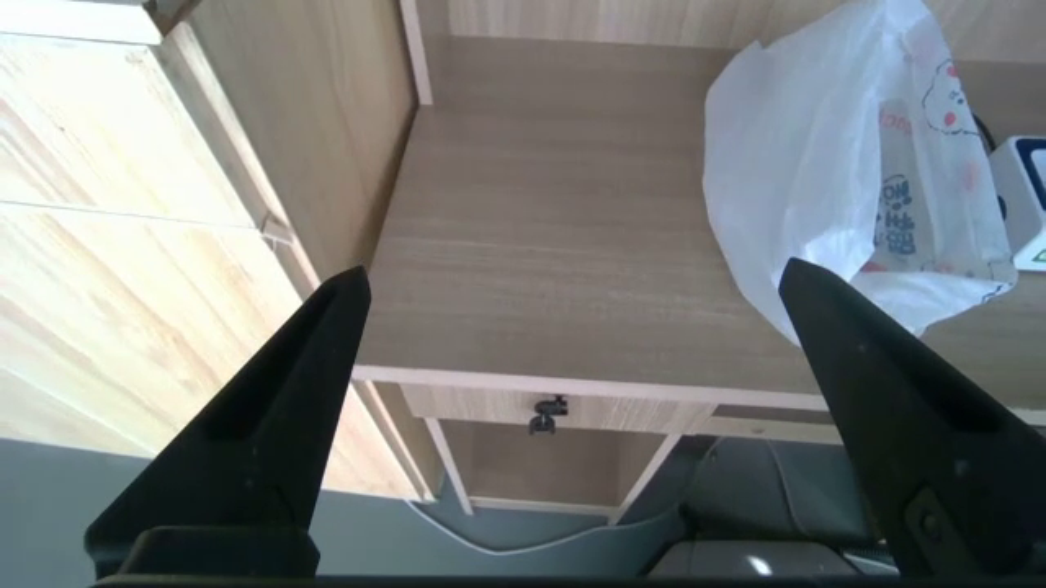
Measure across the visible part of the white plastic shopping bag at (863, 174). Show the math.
Physical size: about 24.0 cm
Opposite edges: (712, 228), (977, 135)
Size in the image = sqrt((977 - 712)^2 + (228 - 135)^2) = 281 px
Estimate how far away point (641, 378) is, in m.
0.424
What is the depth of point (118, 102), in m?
0.283
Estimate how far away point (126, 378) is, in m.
0.624
